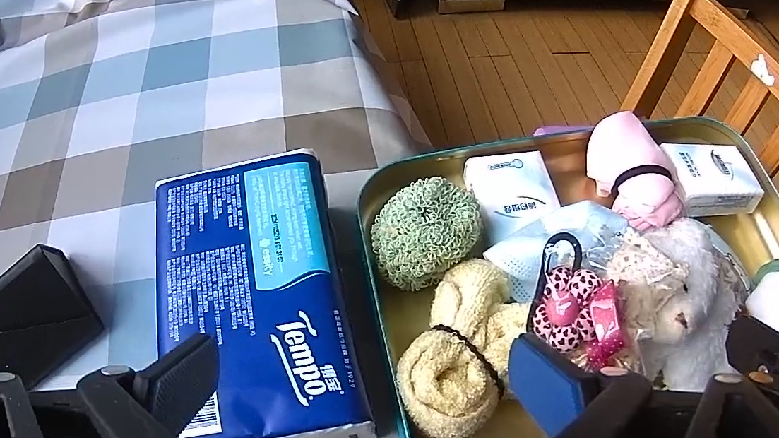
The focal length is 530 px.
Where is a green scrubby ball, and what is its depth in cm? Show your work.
Pixel: (425, 232)
Endpoints: (377, 267), (471, 194)
Apparent span = √((471 - 377)² + (267 - 194)²) = 119 px
Physical span ≈ 6.3 cm
Distance from the camera = focal length × physical span / apparent span = 530 × 6.3 / 119 = 28.1 cm
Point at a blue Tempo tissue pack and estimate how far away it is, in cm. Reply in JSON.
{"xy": [256, 282], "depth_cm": 24.6}
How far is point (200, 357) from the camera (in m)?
0.119
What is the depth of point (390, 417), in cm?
25.8
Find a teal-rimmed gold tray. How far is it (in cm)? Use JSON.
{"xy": [399, 316], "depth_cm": 28.4}
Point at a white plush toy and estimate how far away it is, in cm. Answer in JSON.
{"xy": [693, 296], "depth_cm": 20.2}
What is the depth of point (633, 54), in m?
1.018
